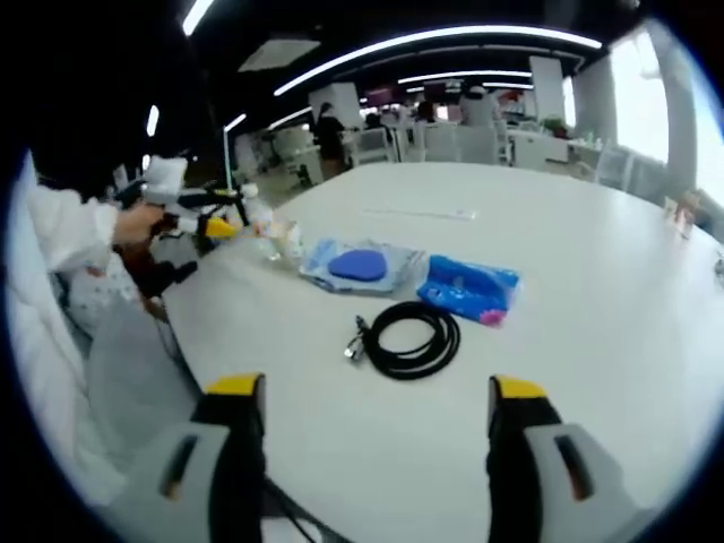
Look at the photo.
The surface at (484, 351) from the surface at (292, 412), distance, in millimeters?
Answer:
227 mm
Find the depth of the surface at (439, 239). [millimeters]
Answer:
449 mm
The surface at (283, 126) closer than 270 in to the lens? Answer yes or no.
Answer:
yes
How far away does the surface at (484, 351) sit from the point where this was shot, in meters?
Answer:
0.238 m
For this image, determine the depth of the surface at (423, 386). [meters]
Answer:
0.223 m
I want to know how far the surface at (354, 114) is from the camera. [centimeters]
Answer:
479.2 cm
